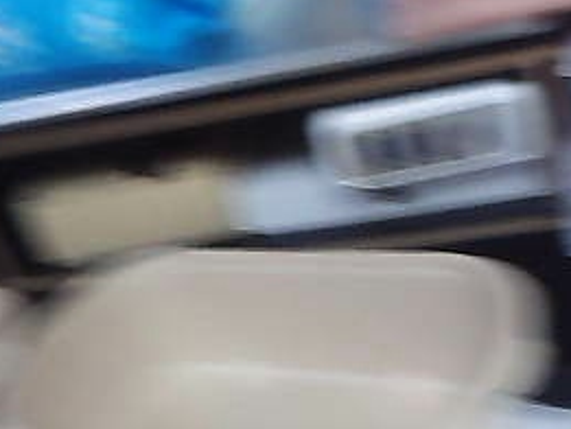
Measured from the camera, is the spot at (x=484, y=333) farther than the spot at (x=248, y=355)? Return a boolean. False
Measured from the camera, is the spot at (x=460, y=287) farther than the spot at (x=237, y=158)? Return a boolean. False
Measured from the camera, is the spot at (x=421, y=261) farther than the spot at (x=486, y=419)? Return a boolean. True
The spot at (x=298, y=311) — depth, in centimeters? About 38.5 centimeters
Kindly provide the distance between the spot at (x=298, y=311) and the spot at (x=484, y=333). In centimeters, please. About 7.6 centimeters
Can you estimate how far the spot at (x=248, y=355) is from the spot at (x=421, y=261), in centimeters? About 8.9 centimeters
